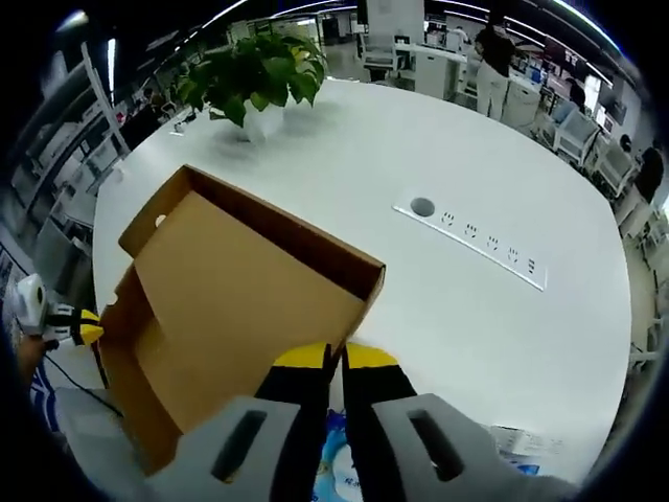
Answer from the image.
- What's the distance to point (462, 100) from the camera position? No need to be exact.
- 204 cm
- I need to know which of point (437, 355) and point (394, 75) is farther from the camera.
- Point (394, 75)
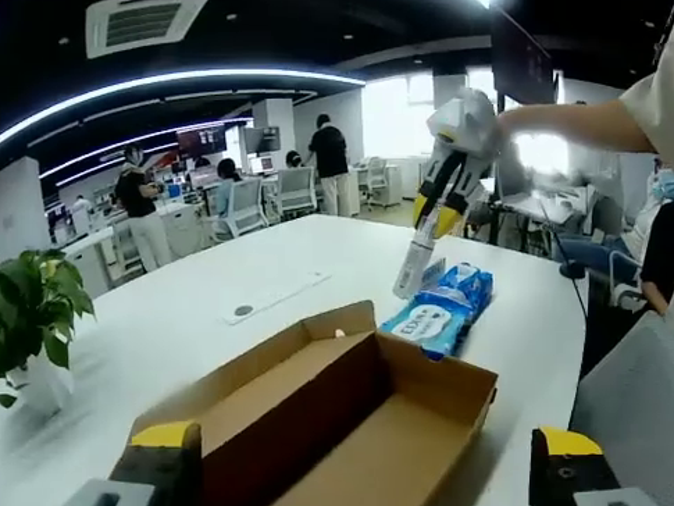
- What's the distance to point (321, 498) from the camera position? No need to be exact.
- 21 cm
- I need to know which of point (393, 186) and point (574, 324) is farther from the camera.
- Point (393, 186)
